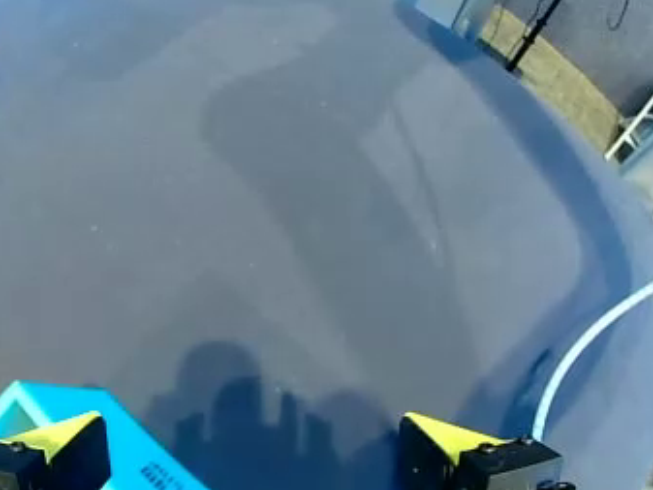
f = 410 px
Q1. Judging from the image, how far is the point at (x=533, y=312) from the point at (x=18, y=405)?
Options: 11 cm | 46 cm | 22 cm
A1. 46 cm

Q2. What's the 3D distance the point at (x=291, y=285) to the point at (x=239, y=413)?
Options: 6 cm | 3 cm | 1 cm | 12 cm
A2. 12 cm

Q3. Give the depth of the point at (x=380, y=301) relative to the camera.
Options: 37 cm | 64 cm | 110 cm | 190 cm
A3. 37 cm

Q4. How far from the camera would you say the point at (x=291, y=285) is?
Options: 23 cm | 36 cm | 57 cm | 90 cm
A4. 36 cm

